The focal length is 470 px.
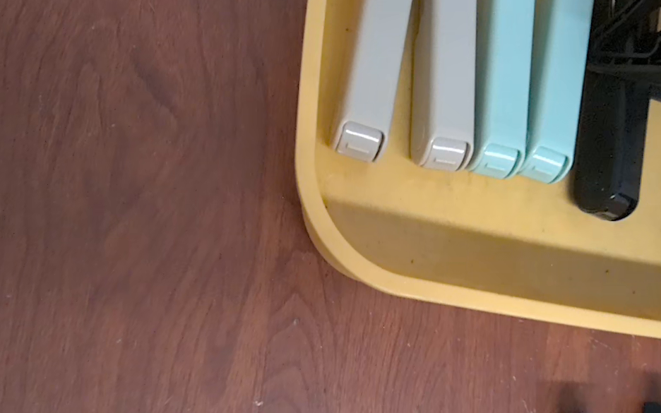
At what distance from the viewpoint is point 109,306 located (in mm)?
231

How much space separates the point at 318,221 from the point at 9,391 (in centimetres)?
15.6

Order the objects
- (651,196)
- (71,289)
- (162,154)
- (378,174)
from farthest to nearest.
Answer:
(651,196) → (378,174) → (162,154) → (71,289)

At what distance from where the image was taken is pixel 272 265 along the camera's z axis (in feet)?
0.821

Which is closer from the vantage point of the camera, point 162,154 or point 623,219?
point 162,154

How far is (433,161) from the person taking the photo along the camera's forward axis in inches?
10.24

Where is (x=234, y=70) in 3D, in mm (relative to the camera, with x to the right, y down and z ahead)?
(-50, -67, 270)

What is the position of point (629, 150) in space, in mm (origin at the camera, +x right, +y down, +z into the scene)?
(177, -30, 270)

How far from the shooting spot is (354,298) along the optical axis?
25.5 cm

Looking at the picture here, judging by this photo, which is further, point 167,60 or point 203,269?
point 167,60

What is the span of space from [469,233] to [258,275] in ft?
0.410

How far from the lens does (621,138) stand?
0.269m

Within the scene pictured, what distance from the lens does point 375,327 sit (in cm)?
25.4

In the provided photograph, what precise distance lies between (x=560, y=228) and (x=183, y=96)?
0.233 m

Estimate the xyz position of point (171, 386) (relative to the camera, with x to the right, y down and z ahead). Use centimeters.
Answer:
(-7.5, 8.2, 22.8)

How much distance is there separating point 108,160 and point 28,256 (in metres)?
0.054

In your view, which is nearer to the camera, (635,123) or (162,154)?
(162,154)

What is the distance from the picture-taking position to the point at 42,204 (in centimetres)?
23.5

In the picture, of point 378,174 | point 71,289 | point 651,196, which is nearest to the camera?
point 71,289

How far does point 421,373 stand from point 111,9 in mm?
241

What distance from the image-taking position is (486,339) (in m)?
0.266

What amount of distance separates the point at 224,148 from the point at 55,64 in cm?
8.6

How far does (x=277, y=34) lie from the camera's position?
27.9 cm
